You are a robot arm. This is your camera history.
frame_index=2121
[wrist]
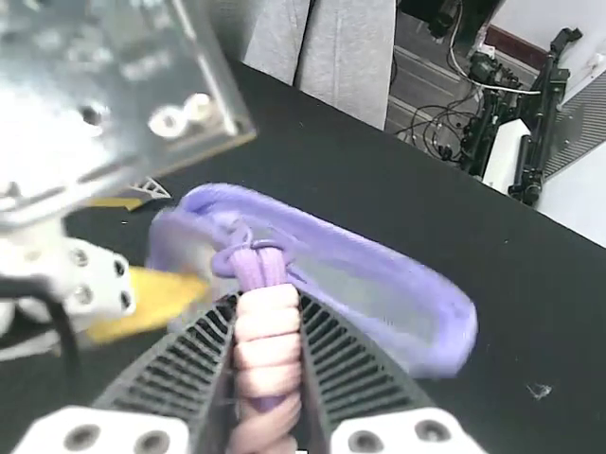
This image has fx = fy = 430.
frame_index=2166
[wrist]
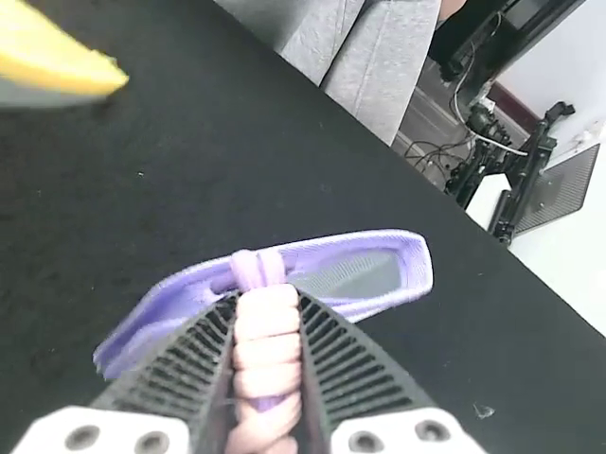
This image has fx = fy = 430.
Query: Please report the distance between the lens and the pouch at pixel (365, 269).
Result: 6.3 inches
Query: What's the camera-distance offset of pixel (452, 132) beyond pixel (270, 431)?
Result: 45.6 inches
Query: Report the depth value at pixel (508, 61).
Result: 48.0 inches
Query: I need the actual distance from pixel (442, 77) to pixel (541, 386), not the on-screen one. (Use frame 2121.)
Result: 40.2 inches
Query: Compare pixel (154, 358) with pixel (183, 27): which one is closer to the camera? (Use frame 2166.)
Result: pixel (154, 358)
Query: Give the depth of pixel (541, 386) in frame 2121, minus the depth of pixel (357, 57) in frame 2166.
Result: -5.0 inches
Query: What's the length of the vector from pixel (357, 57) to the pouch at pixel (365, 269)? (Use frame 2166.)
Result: 15.7 inches
